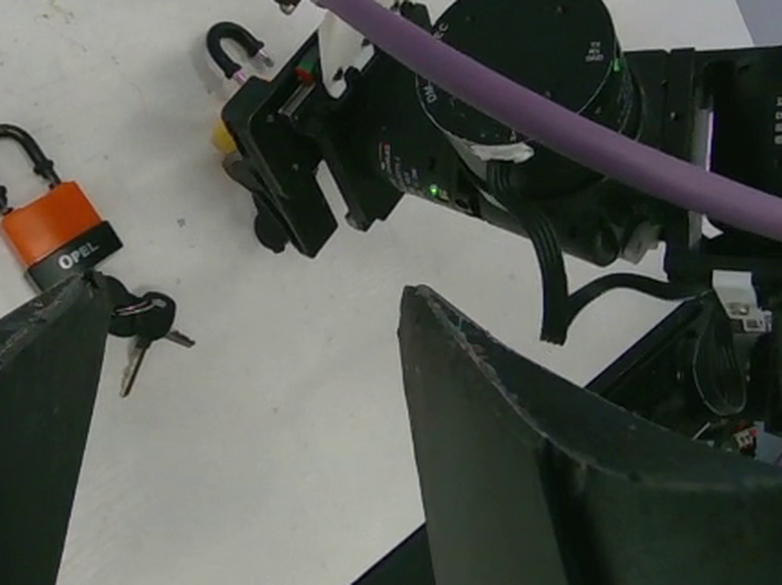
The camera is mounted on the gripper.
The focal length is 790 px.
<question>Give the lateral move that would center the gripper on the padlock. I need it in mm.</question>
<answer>For the padlock: 97 mm left.</answer>
